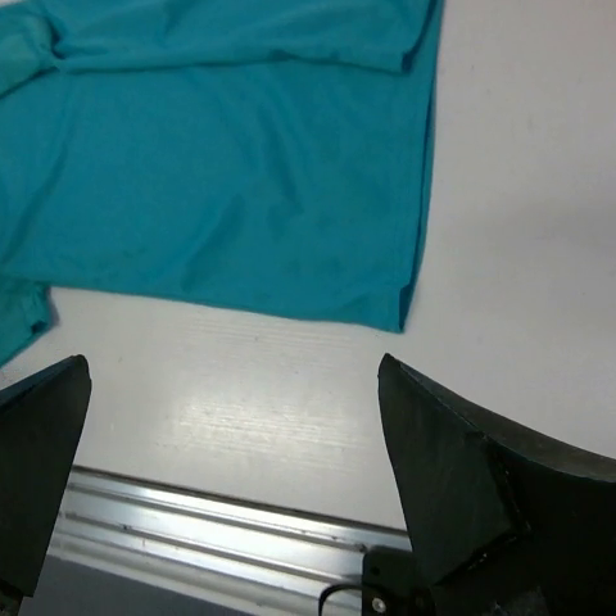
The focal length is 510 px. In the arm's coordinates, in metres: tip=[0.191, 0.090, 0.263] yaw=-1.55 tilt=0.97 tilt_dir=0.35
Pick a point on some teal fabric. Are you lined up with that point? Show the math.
Teal fabric: at (214, 153)
Spot straight below the gripper: (392, 336)
Offset right in the picture ≈ -0.153 m
Offset up in the picture ≈ 0.158 m
Picture right, in the arm's axes = (cos(yaw), sin(yaw)) = (cos(-1.55), sin(-1.55)) = (0.021, -1.000)
Picture up, in the arm's axes = (-sin(yaw), cos(yaw)) = (1.000, 0.021)
Move = offset right * picture right + offset up * picture up = -0.153 * (0.021, -1.000) + 0.158 * (1.000, 0.021) = (0.155, 0.156) m
New position = tip + move = (0.191, 0.090) + (0.155, 0.156) = (0.346, 0.246) m
Length of the move = sqrt(0.155^2 + 0.156^2) = 0.220 m
Lined up (within 0.02 m)? 0.220 >= 0.02, so no
